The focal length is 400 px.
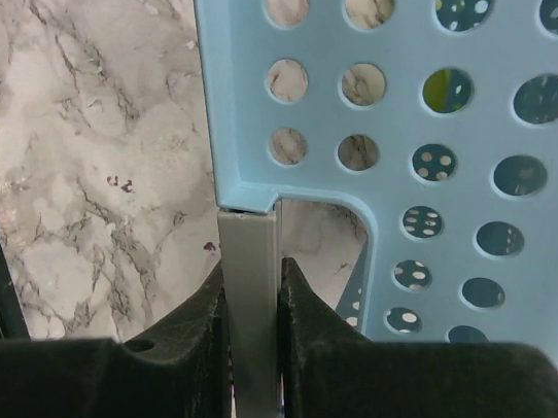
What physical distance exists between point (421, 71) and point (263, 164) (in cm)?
4.4

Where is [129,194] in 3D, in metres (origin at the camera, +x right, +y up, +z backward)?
(-0.116, 0.012, -0.313)

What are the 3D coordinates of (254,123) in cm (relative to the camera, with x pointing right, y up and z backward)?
(-0.6, 2.2, -10.3)

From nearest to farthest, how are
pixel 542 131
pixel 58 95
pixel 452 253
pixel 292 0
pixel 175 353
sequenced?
pixel 175 353 → pixel 542 131 → pixel 452 253 → pixel 58 95 → pixel 292 0

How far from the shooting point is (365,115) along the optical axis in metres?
0.101

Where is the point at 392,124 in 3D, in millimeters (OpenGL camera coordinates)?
(28, 21, -100)

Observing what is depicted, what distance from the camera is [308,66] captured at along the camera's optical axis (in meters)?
0.098

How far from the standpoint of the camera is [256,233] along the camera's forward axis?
10.0cm

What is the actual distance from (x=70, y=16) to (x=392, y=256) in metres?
0.324

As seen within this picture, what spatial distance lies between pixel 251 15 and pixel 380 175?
0.050 meters

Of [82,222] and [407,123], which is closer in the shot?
[407,123]

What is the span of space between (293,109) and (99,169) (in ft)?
0.820

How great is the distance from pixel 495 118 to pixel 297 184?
5.0 centimetres

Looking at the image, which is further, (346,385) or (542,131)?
(542,131)

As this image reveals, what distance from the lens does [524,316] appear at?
111 millimetres

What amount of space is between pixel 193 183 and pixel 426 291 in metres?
0.245

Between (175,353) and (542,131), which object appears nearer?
(175,353)

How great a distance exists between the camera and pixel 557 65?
0.083 metres

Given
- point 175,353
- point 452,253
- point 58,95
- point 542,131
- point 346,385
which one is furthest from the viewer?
point 58,95

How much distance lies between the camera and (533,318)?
110 mm

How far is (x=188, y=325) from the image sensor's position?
0.084 metres

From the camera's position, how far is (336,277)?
36.1cm

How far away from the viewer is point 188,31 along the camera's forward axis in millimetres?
344
